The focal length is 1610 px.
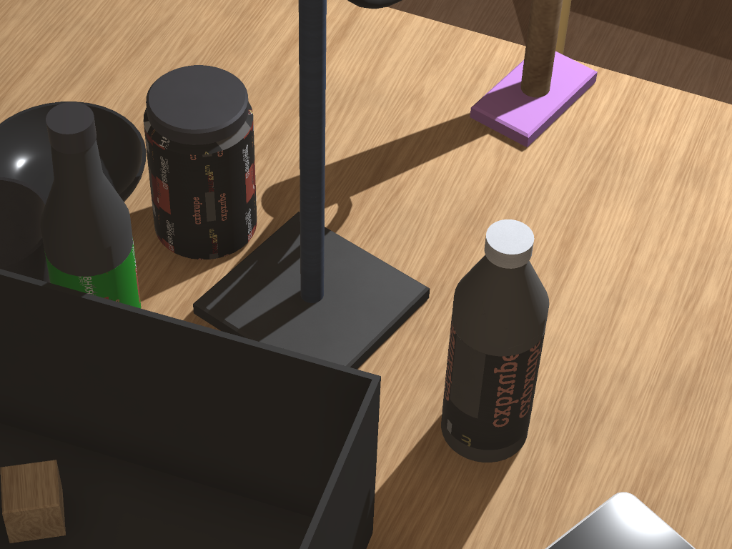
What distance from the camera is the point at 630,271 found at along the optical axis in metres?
1.249

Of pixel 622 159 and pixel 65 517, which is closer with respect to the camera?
pixel 65 517

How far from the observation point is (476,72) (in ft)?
4.599

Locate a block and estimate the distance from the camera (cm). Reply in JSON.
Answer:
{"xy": [32, 501], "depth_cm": 104.5}

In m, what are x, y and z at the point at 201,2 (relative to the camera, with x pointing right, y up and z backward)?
(-0.149, 0.247, -1.457)

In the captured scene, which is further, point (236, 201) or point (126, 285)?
point (236, 201)

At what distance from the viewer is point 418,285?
1213 millimetres

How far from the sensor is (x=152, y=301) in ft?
3.989

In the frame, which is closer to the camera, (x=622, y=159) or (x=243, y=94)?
(x=243, y=94)

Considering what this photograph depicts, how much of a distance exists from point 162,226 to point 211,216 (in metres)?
0.048

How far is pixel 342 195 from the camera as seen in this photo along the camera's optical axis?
4.253ft

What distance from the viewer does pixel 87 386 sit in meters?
1.062

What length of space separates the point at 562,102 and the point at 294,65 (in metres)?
0.236

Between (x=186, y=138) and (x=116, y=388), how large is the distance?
0.656 feet

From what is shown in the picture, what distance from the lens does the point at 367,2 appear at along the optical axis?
3.433 ft

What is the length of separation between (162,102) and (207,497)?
0.287 meters

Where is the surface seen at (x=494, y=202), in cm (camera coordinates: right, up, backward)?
(10.4, 5.8, -129.5)

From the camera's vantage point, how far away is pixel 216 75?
118.3cm
